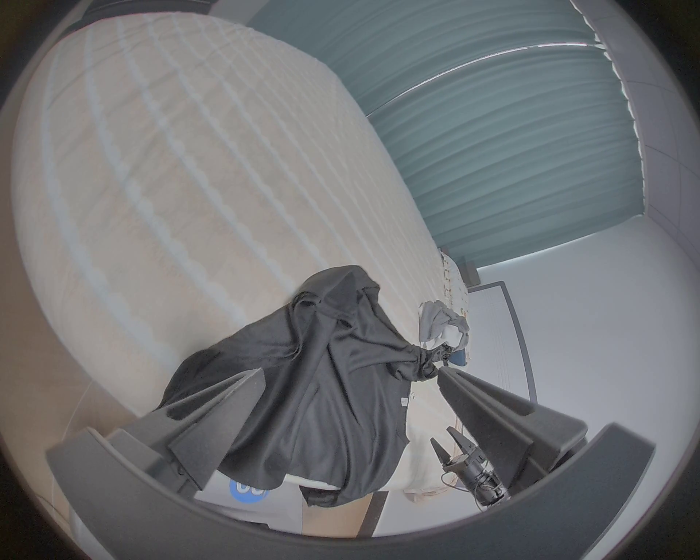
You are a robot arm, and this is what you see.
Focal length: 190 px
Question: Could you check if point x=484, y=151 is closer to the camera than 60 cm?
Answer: No.

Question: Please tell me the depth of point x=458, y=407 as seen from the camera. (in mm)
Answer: 69 mm.

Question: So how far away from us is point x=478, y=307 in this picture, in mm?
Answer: 1349 mm.

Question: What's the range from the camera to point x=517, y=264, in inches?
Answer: 55.3 in.

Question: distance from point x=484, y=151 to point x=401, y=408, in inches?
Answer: 67.8 in.

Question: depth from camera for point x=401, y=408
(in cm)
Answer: 38.4 cm.

